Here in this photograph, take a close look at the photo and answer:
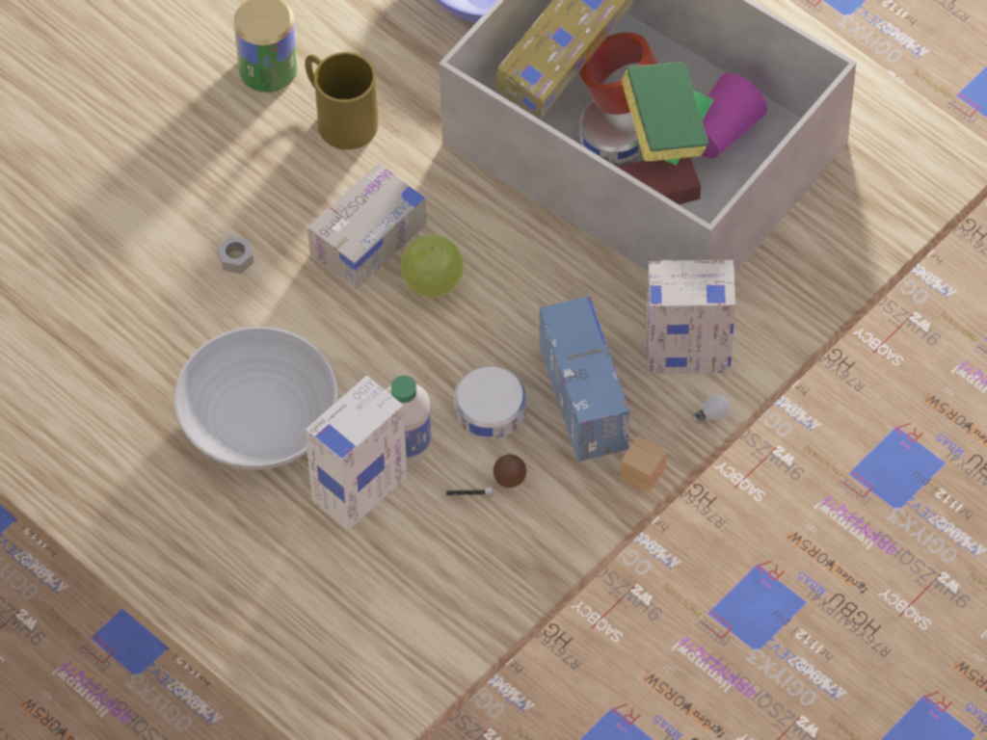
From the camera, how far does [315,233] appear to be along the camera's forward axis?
5.107 meters

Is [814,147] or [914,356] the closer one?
[814,147]

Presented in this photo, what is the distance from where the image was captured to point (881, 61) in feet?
20.668

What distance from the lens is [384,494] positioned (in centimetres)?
497.9

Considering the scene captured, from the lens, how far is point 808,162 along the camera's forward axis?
202.64 inches

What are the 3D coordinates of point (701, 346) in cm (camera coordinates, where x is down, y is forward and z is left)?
(-2.8, 501.6, -24.5)

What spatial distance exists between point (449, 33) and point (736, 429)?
2.200 feet

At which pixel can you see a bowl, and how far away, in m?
(253,396), 5.054 m

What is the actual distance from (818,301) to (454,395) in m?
0.463

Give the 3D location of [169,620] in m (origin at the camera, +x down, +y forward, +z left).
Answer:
(0.288, 4.904, 0.374)

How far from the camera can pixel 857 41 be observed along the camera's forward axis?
6318mm

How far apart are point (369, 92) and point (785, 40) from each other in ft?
1.663

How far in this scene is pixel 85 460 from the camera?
5.016m

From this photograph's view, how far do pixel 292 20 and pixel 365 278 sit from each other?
1.112 feet

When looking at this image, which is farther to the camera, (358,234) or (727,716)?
(727,716)

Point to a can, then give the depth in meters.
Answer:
(490, 402), 5.011 meters

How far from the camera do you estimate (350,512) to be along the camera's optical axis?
16.189ft

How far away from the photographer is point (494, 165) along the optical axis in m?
5.198

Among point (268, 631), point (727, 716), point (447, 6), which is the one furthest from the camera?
point (727, 716)
